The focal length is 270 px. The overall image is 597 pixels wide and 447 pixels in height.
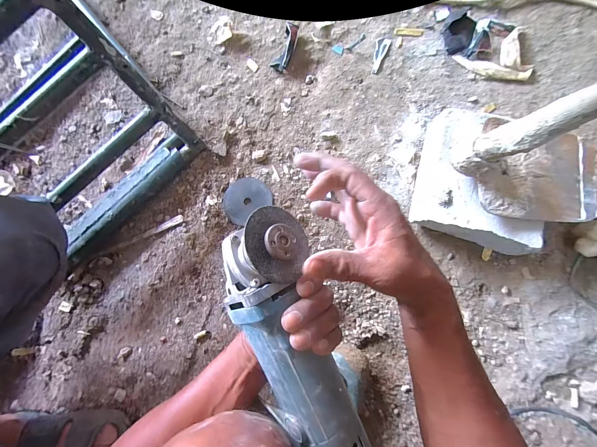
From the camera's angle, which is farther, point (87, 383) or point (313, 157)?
point (87, 383)

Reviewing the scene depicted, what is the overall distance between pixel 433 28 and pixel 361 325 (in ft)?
2.061

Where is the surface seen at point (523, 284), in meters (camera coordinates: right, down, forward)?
(0.415, 0.113, 0.504)

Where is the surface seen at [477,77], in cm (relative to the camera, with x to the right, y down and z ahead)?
(36.6, -29.7, 55.7)

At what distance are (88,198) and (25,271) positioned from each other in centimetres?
30.8

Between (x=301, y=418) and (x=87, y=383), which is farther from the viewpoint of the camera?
(x=87, y=383)

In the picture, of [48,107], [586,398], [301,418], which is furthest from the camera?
[586,398]

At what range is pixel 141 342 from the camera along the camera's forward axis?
0.560 metres

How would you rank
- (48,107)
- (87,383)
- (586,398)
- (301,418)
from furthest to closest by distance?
(87,383) > (586,398) > (48,107) > (301,418)

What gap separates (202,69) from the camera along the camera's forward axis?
1.985 feet

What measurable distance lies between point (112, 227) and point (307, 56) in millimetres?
543

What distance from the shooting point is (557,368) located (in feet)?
1.567

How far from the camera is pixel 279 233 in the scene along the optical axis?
0.218 metres

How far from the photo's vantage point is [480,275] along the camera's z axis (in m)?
0.516

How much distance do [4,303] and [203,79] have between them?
0.517m

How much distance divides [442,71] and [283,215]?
0.538 metres

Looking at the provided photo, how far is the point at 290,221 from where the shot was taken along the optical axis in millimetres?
246

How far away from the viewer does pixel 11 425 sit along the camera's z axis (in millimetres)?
489

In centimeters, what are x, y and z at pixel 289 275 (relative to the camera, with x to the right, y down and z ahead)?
(-0.7, 4.3, 22.5)

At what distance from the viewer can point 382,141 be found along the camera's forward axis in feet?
1.834

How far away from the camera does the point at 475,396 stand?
9.03 inches

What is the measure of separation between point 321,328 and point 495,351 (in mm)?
455
